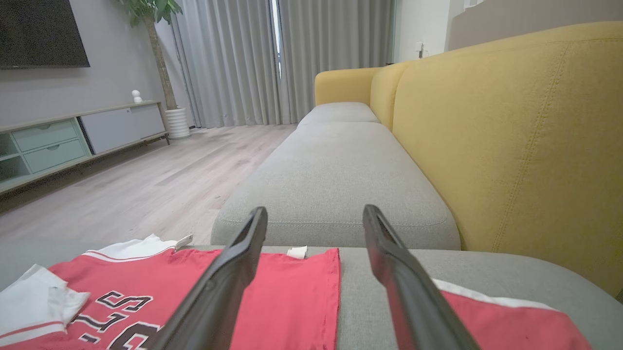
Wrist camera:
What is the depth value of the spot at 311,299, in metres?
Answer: 0.27 m
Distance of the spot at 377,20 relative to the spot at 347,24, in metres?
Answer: 0.37 m
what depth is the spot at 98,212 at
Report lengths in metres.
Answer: 1.34 m
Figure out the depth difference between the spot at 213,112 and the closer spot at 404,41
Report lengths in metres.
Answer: 1.28 m
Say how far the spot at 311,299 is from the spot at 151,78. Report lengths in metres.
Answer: 3.66 m
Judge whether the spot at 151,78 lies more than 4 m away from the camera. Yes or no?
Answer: no
